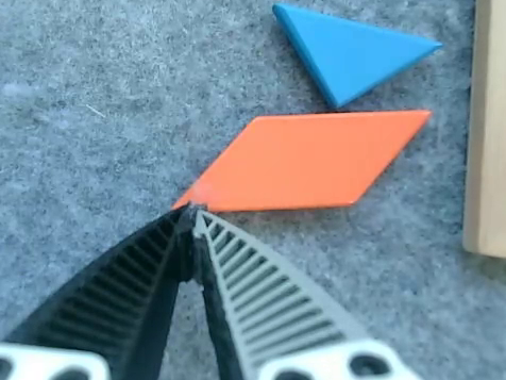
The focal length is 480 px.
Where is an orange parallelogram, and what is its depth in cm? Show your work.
Location: (307, 161)
Endpoints: (300, 114), (304, 207)
Size in the image = √((304 - 300)² + (207 - 114)²) = 93 px
Real size ≈ 2.5 cm
Depth = focal length × real size / size in the image = 480 × 2.5 / 93 = 12.9 cm
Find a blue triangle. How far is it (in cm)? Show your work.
Location: (351, 52)
Endpoints: (336, 108), (357, 22)
Size in the image = √((357 - 336)² + (108 - 22)²) = 89 px
Real size ≈ 2.4 cm
Depth = focal length × real size / size in the image = 480 × 2.4 / 89 = 12.9 cm
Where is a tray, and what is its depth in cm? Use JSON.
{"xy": [494, 46], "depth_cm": 13.1}
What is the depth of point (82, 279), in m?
0.10
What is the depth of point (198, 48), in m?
0.14
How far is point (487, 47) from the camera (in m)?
0.13
